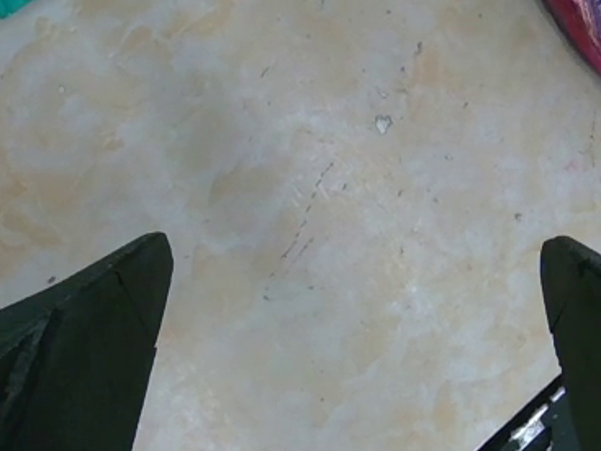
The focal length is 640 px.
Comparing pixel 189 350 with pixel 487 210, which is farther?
pixel 487 210

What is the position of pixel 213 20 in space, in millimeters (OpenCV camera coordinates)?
(-37, -88, 273)

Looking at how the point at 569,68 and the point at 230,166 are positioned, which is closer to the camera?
the point at 230,166

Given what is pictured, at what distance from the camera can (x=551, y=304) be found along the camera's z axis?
0.14 m

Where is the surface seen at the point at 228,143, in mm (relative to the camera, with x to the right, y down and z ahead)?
(-31, -35, 277)

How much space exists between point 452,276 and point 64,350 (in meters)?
0.24

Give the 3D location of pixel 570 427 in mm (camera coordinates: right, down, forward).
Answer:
(144, 107, 339)

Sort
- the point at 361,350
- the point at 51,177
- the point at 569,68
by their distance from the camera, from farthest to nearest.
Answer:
1. the point at 569,68
2. the point at 361,350
3. the point at 51,177

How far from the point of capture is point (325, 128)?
0.29m

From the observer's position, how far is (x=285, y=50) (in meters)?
0.28

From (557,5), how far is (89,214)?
24.9cm

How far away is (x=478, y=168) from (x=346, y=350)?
11.2cm

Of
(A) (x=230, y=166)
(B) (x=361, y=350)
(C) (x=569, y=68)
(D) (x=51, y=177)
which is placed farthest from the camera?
(C) (x=569, y=68)

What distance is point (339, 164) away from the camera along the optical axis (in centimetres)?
29.4

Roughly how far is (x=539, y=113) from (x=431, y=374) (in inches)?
5.79

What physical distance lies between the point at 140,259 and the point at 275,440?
0.18m

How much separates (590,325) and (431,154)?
0.20 metres

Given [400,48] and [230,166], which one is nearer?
[230,166]

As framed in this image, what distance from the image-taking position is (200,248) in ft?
0.90

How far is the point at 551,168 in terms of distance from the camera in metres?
0.33

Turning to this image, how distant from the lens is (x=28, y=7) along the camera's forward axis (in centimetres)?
25.0

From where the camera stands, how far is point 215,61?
274 millimetres

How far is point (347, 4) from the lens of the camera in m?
0.29
